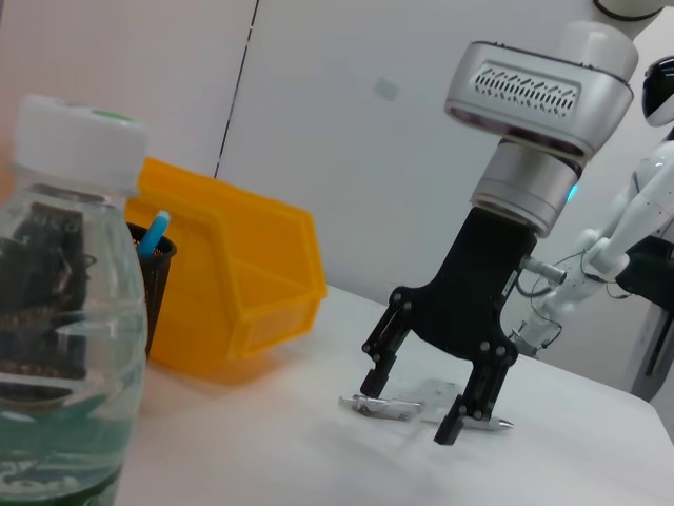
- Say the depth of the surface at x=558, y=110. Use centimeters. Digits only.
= 35.2
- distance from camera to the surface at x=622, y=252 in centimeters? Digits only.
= 174.0
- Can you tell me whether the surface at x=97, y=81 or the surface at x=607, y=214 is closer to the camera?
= surface at x=97, y=81
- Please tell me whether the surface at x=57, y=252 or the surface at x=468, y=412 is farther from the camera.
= surface at x=468, y=412
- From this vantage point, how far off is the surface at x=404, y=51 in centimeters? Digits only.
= 79.6
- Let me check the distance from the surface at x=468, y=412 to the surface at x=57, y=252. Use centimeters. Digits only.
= 29.1
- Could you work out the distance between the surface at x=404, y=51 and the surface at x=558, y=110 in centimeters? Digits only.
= 47.8
